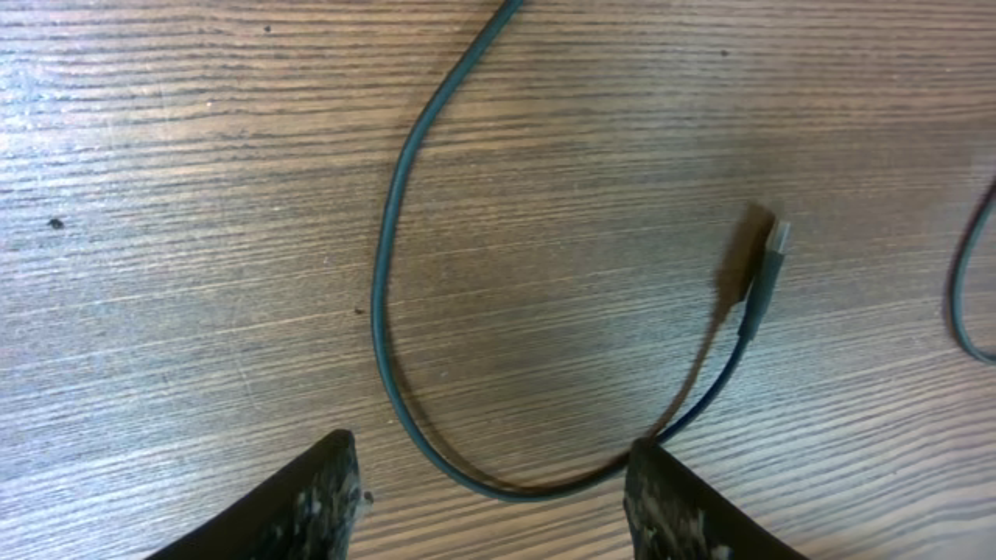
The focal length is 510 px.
For the fingertips to be even with the small plug at (x=766, y=277), the arm must advance 11.1 centimetres.
The side offset from the fingertips to the small plug at (x=766, y=277) works out to 10.7 centimetres to the right.
